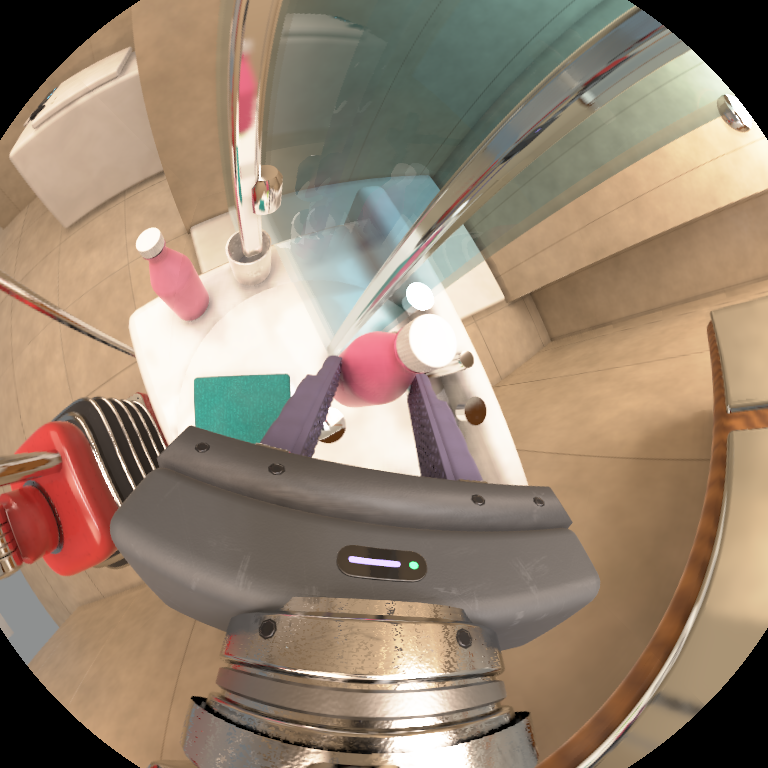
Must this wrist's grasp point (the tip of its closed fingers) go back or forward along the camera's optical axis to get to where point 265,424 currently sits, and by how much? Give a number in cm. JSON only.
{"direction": "forward", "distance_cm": 15.4}

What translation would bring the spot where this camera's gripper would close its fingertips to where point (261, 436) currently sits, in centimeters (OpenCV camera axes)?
(-16.8, 7.9, 15.0)

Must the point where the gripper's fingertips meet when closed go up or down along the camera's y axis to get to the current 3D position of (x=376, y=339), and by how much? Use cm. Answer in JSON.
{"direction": "up", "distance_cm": 2.5}

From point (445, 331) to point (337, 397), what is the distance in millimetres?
144

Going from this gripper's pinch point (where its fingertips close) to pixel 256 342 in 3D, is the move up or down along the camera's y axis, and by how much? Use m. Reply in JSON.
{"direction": "up", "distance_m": 0.059}

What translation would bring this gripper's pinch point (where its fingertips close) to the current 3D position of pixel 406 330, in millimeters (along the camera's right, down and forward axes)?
(17, -22, -76)

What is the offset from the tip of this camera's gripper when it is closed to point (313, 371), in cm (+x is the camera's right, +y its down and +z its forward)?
(-10.1, -1.5, 19.9)

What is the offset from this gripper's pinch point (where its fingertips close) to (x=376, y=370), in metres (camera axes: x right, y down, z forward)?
(0.002, -0.004, -0.040)

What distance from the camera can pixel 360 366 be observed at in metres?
0.179

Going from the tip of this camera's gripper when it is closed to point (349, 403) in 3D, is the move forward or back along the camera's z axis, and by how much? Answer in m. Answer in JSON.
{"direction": "forward", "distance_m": 0.032}

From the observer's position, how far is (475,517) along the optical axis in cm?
6.6

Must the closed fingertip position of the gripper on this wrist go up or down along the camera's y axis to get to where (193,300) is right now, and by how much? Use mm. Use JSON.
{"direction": "up", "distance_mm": 114}

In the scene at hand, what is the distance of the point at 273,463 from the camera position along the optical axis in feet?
0.229

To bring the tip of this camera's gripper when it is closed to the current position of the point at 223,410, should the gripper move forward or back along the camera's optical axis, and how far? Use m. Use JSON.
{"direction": "forward", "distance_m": 0.135}

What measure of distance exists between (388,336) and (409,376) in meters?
0.028

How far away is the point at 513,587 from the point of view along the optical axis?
4.5 cm

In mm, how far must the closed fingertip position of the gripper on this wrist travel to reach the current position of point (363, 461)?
247

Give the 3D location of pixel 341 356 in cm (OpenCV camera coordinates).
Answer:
(-3.3, -2.1, 21.0)

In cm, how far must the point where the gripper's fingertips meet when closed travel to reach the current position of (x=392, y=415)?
24.3

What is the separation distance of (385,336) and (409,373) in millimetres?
29
